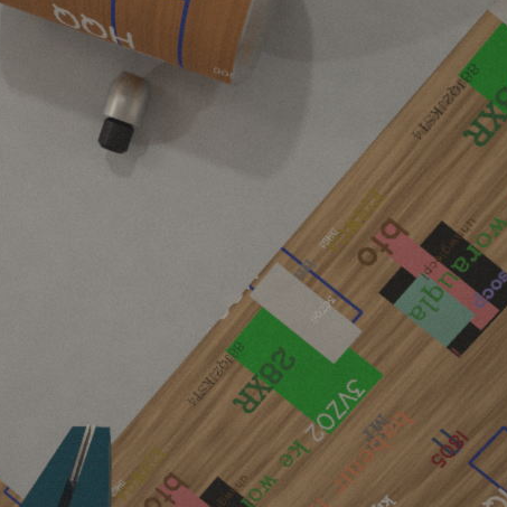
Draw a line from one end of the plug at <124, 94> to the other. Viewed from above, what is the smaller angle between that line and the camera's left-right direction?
69 deg
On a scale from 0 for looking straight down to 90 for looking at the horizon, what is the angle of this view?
9 deg
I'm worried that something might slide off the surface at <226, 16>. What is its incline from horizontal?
27 deg
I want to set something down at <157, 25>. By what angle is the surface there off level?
48 deg
